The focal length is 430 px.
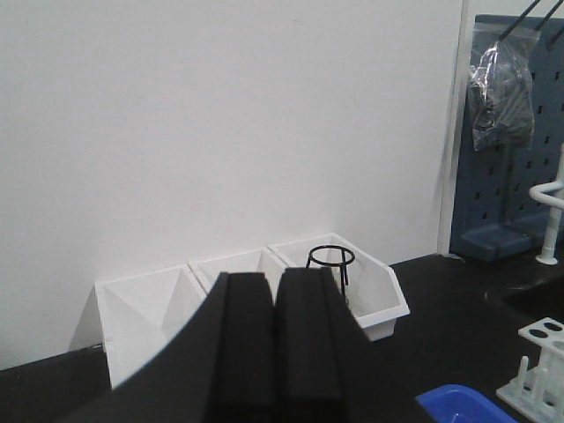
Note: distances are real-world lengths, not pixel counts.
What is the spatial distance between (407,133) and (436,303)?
0.356 m

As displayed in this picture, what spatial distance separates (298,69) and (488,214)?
0.639 metres

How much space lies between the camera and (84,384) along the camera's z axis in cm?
64.9

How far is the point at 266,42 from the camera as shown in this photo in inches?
29.29

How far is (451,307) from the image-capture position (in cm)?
84.1

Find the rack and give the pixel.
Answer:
(538, 367)

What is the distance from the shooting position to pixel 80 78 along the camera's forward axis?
63.4 centimetres

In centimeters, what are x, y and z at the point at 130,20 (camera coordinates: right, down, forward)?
(-21.0, -25.5, 64.3)

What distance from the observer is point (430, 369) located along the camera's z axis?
2.216 feet

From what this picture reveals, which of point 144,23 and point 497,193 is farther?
point 497,193

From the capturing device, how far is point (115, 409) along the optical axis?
0.063m

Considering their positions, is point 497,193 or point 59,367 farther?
point 497,193

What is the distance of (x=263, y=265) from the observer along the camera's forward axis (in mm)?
827

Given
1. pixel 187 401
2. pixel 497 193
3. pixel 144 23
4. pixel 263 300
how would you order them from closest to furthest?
pixel 187 401 → pixel 263 300 → pixel 144 23 → pixel 497 193

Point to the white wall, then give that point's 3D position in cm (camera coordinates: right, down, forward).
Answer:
(220, 131), at (-9.1, -10.6, 74.9)

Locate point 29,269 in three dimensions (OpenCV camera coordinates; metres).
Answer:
(-0.373, 0.116, 0.669)

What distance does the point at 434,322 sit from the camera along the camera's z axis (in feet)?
2.621

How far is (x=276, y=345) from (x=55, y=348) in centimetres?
75.7

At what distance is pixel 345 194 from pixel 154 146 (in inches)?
16.01

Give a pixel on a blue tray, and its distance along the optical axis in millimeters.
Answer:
(463,405), 583 millimeters
